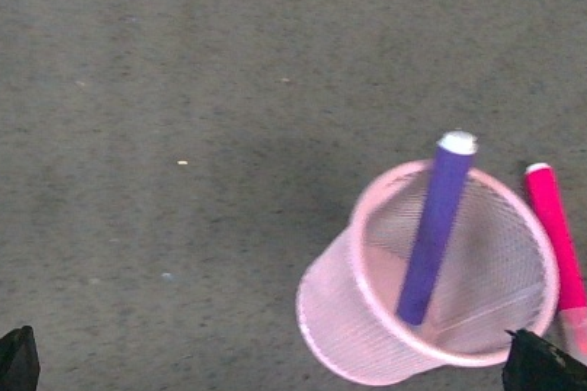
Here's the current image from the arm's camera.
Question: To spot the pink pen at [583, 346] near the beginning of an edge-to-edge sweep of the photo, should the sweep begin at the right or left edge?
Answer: Right

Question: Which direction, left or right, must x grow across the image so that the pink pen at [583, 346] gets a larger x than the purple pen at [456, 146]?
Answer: Right

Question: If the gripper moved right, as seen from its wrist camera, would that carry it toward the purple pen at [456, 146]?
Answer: Yes

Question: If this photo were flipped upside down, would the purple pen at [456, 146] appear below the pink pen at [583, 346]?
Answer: Yes

